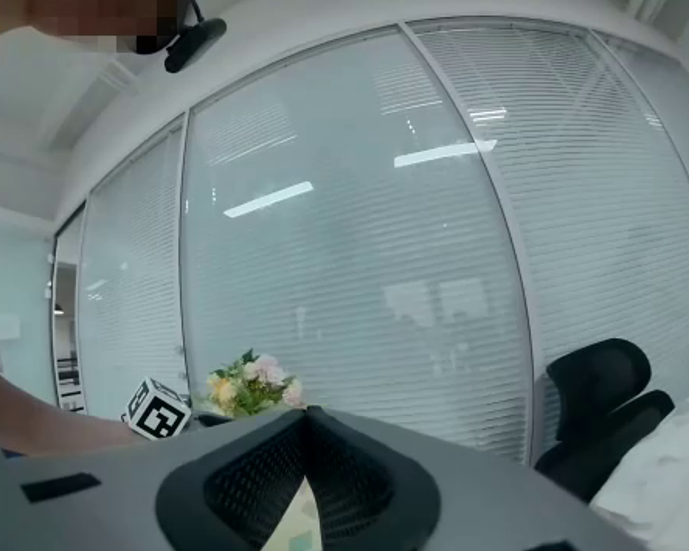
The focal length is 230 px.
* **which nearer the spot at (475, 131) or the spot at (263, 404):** The spot at (263, 404)
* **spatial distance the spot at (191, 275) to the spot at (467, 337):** 90.0 cm
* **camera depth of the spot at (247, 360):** 52.0 cm
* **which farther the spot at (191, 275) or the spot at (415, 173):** The spot at (191, 275)
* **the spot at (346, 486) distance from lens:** 6.4 cm
